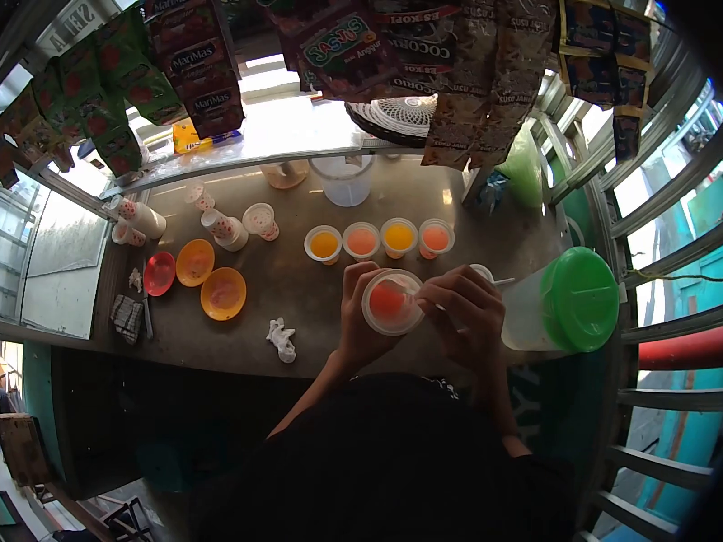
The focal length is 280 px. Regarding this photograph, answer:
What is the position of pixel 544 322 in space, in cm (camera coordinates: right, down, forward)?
(27.4, 7.3, 34.2)

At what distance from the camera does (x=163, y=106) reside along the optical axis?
234mm

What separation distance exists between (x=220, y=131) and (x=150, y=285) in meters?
0.525

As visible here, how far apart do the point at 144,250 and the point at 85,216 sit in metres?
0.326

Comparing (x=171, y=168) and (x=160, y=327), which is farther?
(x=160, y=327)

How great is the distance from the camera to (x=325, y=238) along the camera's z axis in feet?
1.739

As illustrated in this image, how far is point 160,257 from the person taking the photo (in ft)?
1.995

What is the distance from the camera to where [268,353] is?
551 mm

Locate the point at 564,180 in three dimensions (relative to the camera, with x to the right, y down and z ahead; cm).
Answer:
(52.5, -23.0, 54.3)

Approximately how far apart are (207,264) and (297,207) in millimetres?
270

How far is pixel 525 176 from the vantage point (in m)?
0.519

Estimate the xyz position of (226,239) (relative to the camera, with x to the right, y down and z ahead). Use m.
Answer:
(-0.298, -0.073, 0.566)

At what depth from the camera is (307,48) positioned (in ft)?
0.595

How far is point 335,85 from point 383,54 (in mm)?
56

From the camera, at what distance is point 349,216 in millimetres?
647

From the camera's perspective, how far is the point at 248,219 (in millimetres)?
565

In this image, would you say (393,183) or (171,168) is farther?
(393,183)

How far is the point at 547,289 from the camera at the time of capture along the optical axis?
336 mm

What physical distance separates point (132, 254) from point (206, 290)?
35.6 cm

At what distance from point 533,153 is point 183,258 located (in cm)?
88.2
